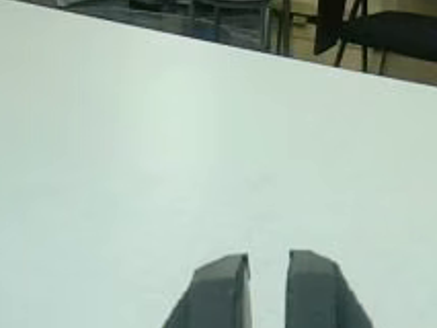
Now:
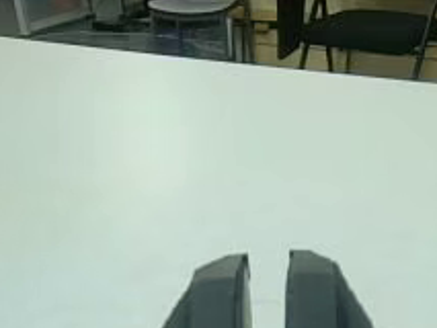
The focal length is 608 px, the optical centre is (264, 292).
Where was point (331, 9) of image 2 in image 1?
[371, 8]
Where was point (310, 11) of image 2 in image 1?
[351, 9]
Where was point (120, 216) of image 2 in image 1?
[183, 202]
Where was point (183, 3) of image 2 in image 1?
out of view
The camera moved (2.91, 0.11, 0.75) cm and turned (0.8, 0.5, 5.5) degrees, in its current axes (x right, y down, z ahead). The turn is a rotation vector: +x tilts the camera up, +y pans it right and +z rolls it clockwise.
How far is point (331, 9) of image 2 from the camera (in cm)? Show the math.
Same point in image 1: (371, 8)
Lens distortion: small
Corrected for the turn = (371, 8) rotated by (-0.8, -0.5, -5.5) degrees = (338, 10)
Parallax in x = 338 − 331 = 7 px, too small to triangulate
Depth ≈ 274.0 cm
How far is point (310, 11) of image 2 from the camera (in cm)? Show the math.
Same point in image 1: (351, 9)
Lens distortion: small
Corrected for the turn = (351, 9) rotated by (-0.8, -0.5, -5.5) degrees = (318, 13)
Parallax in x = 318 − 310 = 8 px, too small to triangulate
Depth ≈ 255.2 cm
